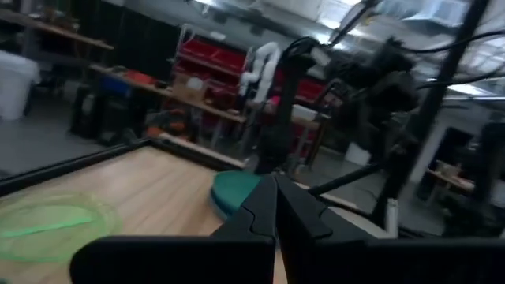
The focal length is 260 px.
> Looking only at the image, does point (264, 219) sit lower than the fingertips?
Yes.
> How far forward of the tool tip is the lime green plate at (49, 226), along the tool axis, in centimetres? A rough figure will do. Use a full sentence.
To be level with the lime green plate at (49, 226), the gripper must still advance 17 centimetres.
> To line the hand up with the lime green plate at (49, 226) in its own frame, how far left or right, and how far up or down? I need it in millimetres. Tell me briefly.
You'd move 272 millimetres to the left and 153 millimetres down.
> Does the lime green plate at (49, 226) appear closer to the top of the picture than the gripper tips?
No.
